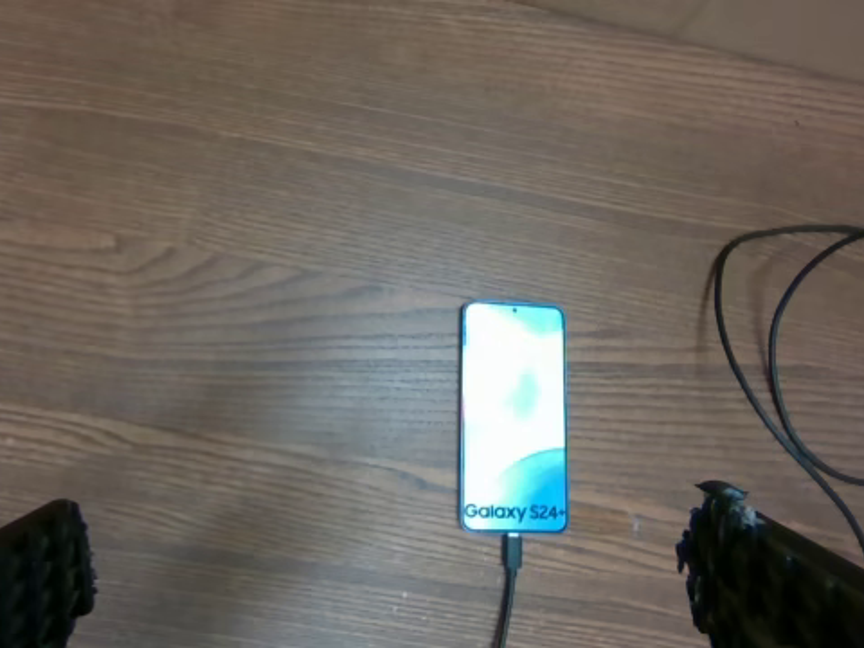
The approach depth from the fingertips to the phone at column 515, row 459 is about 24.8 cm.
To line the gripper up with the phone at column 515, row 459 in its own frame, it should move 9.9 cm right and 18.6 cm down.
